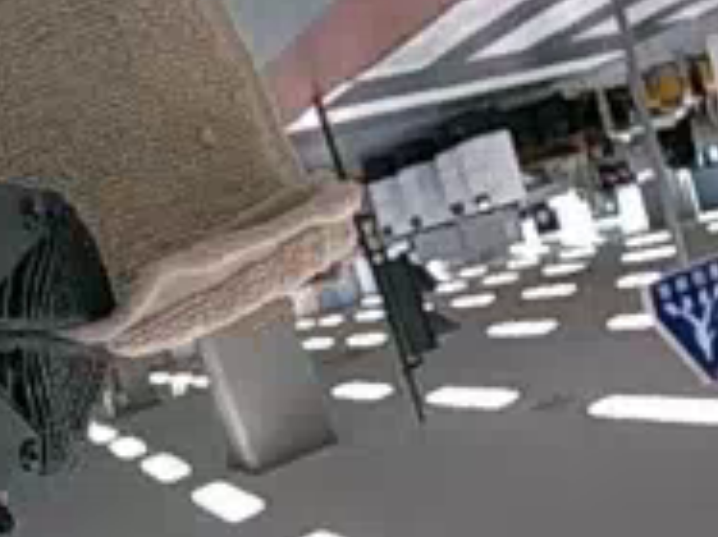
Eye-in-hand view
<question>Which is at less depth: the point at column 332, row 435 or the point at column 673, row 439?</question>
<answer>The point at column 673, row 439</answer>
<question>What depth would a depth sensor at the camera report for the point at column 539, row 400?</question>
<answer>Approximately 20.8 feet</answer>
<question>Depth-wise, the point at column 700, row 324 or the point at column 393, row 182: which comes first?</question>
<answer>The point at column 700, row 324</answer>
